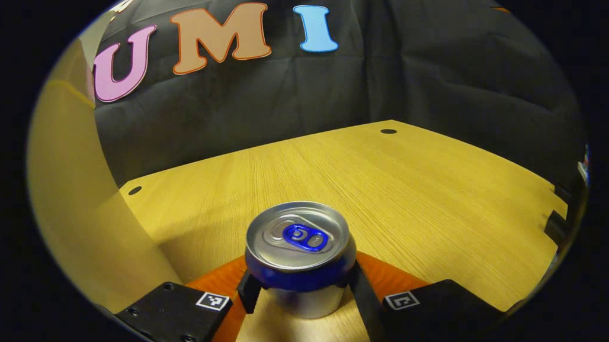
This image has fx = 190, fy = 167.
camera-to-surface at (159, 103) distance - 42.4 cm
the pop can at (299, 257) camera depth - 8.8 cm
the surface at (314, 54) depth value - 52.4 cm
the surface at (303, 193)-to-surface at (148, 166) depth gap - 19.5 cm
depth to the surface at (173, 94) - 43.1 cm
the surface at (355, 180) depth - 32.8 cm
